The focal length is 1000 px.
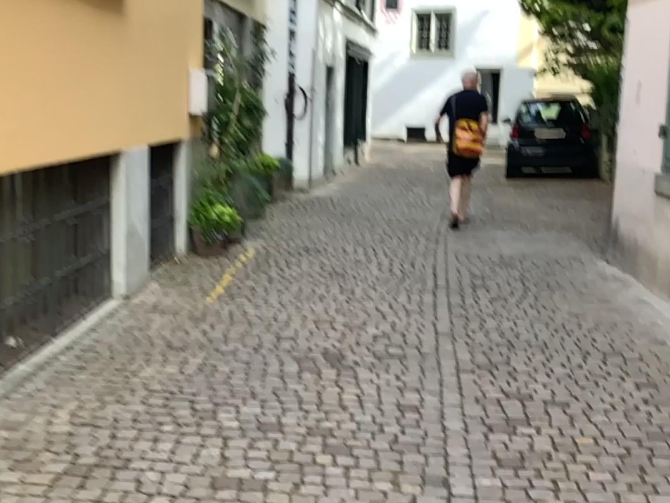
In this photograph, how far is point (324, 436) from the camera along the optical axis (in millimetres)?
4150

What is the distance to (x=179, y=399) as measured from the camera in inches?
178

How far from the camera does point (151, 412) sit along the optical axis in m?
4.31

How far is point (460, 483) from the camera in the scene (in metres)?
3.73

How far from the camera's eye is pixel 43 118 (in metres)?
4.86

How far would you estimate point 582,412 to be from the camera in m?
4.58

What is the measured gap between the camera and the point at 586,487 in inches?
146
